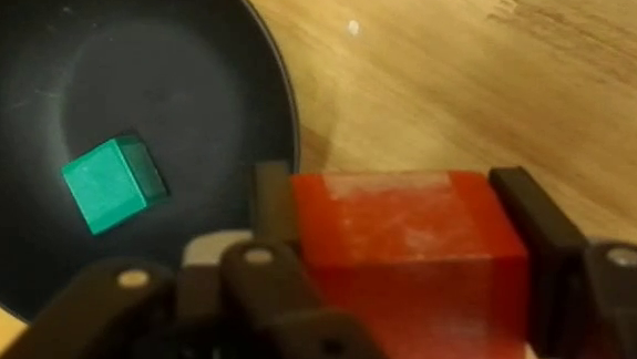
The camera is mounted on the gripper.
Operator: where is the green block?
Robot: it's inside the black round dish.
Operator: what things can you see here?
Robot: two blocks, a dark round dish, a wooden surface, gripper
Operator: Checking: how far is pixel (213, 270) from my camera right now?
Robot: Around 0.129 m.
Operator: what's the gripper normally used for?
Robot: it's used for grabbing, holding and moving objects.
